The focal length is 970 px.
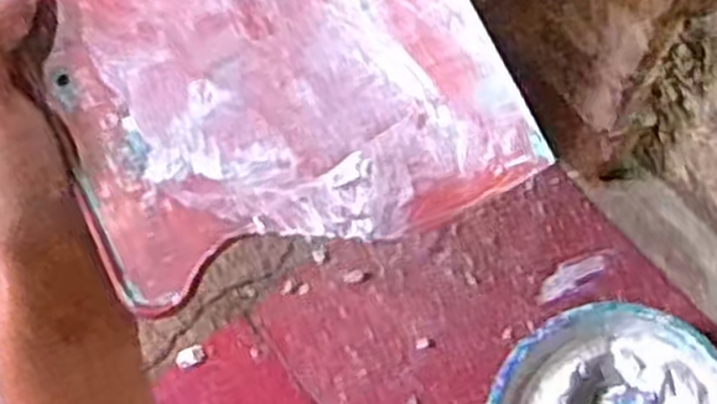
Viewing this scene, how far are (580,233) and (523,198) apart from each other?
60 mm

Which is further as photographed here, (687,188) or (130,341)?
(687,188)

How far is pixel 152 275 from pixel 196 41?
0.079 metres

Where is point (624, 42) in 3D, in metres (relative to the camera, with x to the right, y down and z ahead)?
(0.178, -0.107, 0.644)

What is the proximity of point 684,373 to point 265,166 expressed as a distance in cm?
54.0

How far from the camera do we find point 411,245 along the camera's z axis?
860 millimetres

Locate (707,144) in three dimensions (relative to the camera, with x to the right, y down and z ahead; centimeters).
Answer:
(27.0, -4.6, 73.3)

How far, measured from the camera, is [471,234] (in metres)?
0.861

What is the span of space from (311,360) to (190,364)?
10.2cm

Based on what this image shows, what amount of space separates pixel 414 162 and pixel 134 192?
0.310ft

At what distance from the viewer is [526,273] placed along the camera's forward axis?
84.5cm

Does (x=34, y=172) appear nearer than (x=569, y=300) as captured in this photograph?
Yes

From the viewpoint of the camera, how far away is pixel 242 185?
12.69 inches

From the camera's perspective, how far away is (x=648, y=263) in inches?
32.66

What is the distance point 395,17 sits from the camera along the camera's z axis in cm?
31.9

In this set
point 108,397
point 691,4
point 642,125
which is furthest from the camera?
point 642,125

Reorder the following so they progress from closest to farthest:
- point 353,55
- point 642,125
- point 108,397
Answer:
1. point 353,55
2. point 108,397
3. point 642,125

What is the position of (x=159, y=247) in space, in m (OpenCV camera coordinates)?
(-0.064, 0.015, 0.327)

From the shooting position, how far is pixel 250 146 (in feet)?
1.065

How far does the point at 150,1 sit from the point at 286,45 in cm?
5.1

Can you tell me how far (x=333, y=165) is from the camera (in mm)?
315

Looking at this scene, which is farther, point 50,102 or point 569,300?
point 569,300

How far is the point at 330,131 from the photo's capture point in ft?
1.041
